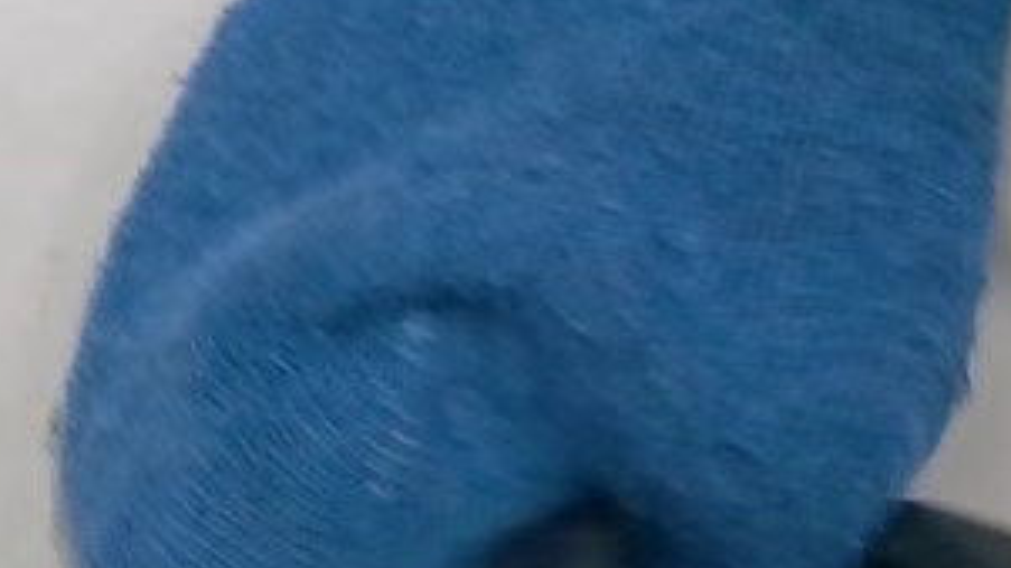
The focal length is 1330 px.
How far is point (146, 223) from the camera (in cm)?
12.0
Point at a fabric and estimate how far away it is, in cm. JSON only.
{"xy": [569, 176], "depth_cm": 10.8}
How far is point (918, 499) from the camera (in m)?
0.101
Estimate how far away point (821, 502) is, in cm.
9.4
